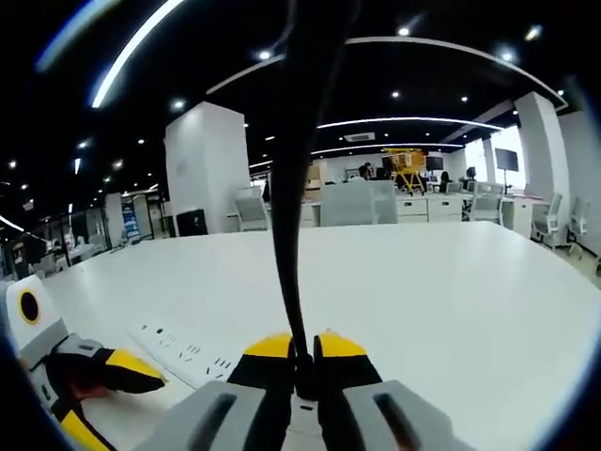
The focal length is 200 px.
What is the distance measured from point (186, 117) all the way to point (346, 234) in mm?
3249

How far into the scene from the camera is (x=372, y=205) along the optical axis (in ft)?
3.54

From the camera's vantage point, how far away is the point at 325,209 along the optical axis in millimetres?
1180

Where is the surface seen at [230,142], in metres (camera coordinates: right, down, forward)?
(-1.180, -1.564, 2.789)

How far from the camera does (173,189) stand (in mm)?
2691

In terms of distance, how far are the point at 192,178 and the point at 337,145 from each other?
4287 mm

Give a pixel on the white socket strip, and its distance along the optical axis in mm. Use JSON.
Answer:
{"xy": [188, 352], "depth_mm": 154}

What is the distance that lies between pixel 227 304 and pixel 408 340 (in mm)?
226

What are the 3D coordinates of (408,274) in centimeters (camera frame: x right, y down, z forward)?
(15.9, 5.4, 26.5)

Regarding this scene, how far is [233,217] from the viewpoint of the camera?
2.76 m

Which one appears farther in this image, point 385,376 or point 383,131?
point 383,131

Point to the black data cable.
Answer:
(289, 207)

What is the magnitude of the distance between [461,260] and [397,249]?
141 millimetres

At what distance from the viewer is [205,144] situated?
7.576 feet

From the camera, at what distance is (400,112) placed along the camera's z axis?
3840 millimetres

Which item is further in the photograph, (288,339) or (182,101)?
(182,101)

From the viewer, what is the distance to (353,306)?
216 millimetres

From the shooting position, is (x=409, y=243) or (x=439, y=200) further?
(x=439, y=200)

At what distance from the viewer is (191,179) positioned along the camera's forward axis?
2515 millimetres
